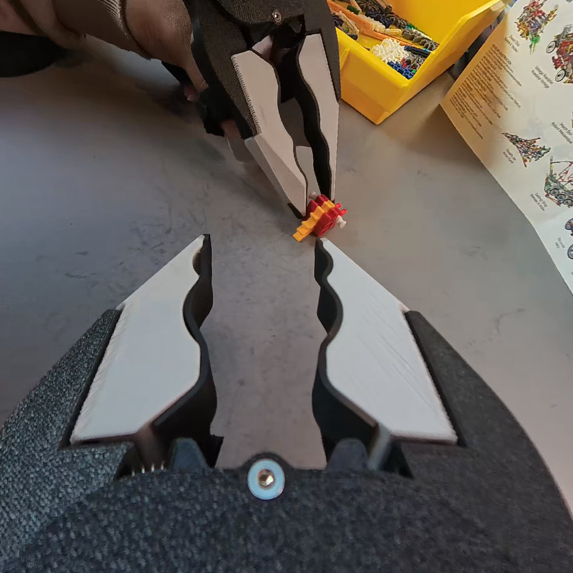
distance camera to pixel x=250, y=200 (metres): 0.228
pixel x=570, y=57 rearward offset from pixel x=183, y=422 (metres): 0.210
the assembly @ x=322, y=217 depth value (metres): 0.216
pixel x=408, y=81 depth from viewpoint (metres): 0.271
